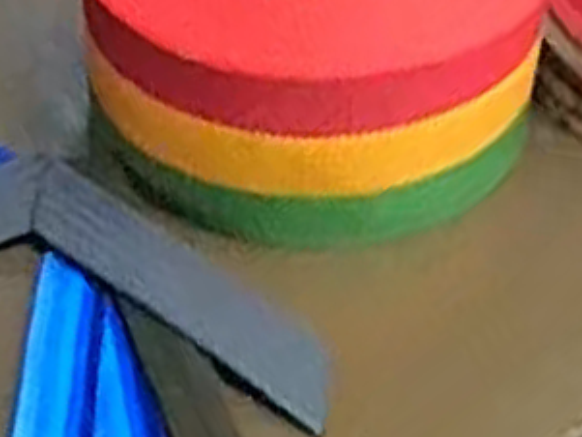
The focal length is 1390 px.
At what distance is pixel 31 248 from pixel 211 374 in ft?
0.287

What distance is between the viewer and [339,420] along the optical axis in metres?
0.444

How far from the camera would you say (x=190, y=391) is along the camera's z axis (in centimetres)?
45.2

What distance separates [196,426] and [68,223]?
0.316 ft

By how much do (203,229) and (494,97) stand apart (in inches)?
4.52

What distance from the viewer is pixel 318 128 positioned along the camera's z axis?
46.5 centimetres

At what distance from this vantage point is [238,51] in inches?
17.93

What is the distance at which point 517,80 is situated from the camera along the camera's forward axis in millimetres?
501

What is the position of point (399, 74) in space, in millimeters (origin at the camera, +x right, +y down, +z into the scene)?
(36, -48, 463)

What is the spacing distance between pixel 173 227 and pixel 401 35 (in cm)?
10.9

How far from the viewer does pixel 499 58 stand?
480 millimetres

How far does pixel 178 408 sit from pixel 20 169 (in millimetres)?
127

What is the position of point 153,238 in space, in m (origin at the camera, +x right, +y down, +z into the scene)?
(-0.049, 0.007, 0.496)

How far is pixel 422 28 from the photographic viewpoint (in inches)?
18.62

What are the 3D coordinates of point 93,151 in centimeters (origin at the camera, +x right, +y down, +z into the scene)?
(-7.4, -2.5, 52.7)

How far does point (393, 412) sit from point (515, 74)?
0.441 feet

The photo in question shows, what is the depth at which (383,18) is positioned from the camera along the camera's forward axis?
475 millimetres

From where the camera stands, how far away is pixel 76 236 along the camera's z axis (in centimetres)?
49.4
